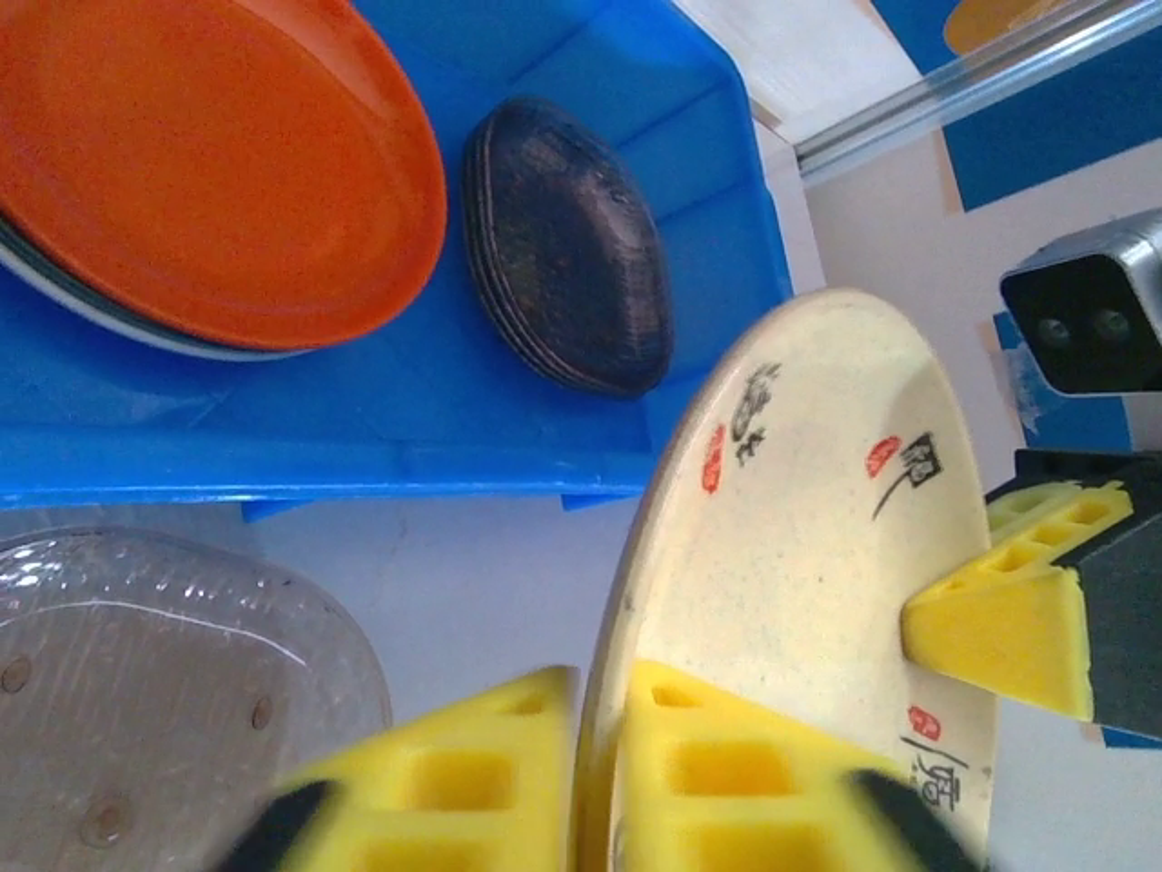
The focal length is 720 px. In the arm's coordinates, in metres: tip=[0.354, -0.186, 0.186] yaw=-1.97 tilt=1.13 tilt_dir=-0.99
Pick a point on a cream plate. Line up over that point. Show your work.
Cream plate: pixel (812, 498)
Where the gripper would land: (128, 723)
Error right in the picture ≈ 0.059 m
Error up in the picture ≈ 0.040 m
Picture right, in the arm's axes = (cos(yaw), sin(yaw)) = (cos(-1.97), sin(-1.97)) = (-0.389, -0.921)
Picture up, in the arm's axes = (-sin(yaw), cos(yaw)) = (0.921, -0.389)
Move = error right × picture right + error up × picture up = 0.059 × (-0.389, -0.921) + 0.040 × (0.921, -0.389) = (0.014, -0.070) m
Goal = tip + move = (0.354, -0.186) + (0.014, -0.070) = (0.368, -0.256) m
Length of the move = √(0.014² + (-0.070)²) = 0.071 m
Lined up to begin with (within 0.02 m)? 0.071 ≥ 0.02, so no
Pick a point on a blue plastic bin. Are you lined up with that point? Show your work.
Blue plastic bin: pixel (425, 407)
Where the gripper would land: (128, 723)
Error right in the picture ≈ 0.082 m
Error up in the picture ≈ 0.122 m
Picture right, in the arm's axes = (cos(yaw), sin(yaw)) = (cos(-1.97), sin(-1.97)) = (-0.389, -0.921)
Picture up, in the arm's axes = (-sin(yaw), cos(yaw)) = (0.921, -0.389)
Move = error right × picture right + error up × picture up = 0.082 × (-0.389, -0.921) + 0.122 × (0.921, -0.389) = (0.080, -0.123) m
Goal = tip + move = (0.354, -0.186) + (0.080, -0.123) = (0.434, -0.309) m
Length of the move = √(0.080² + (-0.123)²) = 0.147 m
Lined up (within 0.02 m)? 0.147 ≥ 0.02, so no
